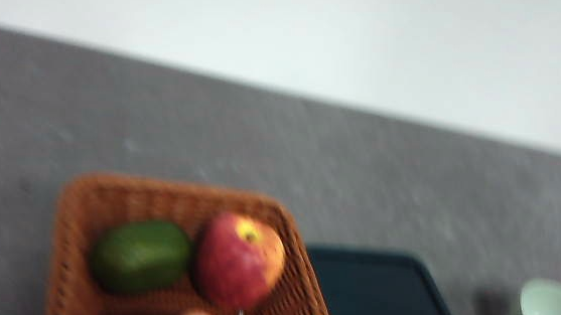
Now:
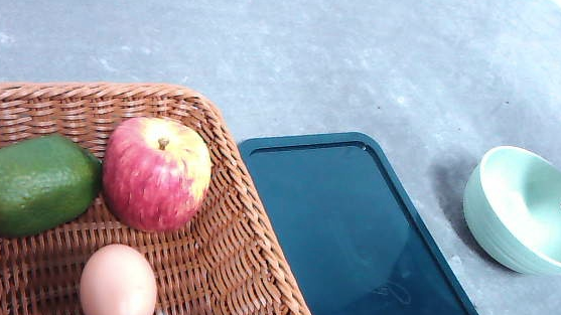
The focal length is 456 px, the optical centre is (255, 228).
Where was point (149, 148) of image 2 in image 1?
[238, 238]
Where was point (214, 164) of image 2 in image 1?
[283, 260]
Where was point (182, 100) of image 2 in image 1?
[265, 206]
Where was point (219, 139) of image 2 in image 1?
[291, 240]
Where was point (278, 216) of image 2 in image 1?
[335, 314]
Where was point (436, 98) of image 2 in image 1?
[482, 236]
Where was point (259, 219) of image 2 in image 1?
[319, 309]
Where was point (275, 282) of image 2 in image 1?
out of view
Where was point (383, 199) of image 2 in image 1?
out of view
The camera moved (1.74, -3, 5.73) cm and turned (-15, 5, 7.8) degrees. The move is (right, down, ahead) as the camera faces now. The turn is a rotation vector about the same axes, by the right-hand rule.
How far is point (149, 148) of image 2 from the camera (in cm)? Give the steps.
In image 1: (238, 238)
Lens distortion: small
Corrected for the turn = (238, 238) rotated by (15, -5, -7.8) degrees = (190, 122)
Shift in x = 190 − 149 = 41 px
Pixels from centre = 190 − 255 = -65 px
Depth = (focal length × move right − pixels from centre × move ahead) ÷ shift = (456 × 1.74 − (-65) × 5.73) ÷ 41 = (793.44 − (-372.45)) ÷ 41 = 1165.89 ÷ 41 = 28.4 cm
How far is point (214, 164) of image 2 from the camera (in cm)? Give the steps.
In image 1: (283, 260)
Lens distortion: small
Corrected for the turn = (283, 260) rotated by (15, -5, -7.8) degrees = (239, 138)
Shift in y = 138 − 164 = -26 px
Pixels from centre = 138 − 228 = -90 px
Depth = (focal length × move down − pixels from centre × move ahead) ÷ shift = (456 × (-3) − (-90) × 5.73) ÷ (-26) = (-1368 − (-515.7)) ÷ (-26) = -852.3 ÷ (-26) = 32.8 cm
